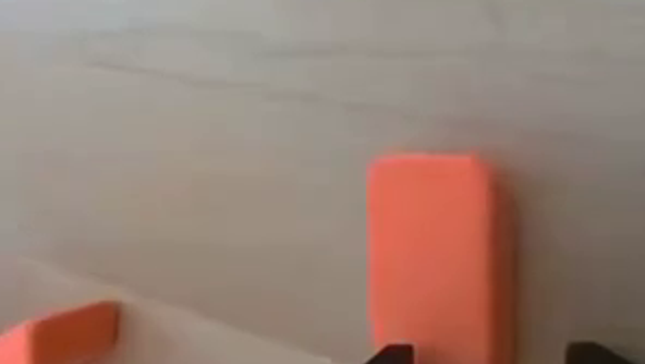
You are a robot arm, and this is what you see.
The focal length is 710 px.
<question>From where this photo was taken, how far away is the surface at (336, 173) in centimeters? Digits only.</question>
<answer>12.3</answer>
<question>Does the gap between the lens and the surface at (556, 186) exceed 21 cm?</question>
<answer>No</answer>
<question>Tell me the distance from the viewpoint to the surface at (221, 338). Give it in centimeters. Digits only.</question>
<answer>14.3</answer>
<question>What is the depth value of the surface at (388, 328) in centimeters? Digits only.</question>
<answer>11.1</answer>
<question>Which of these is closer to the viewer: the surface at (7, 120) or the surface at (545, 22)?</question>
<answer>surface at (545, 22)</answer>
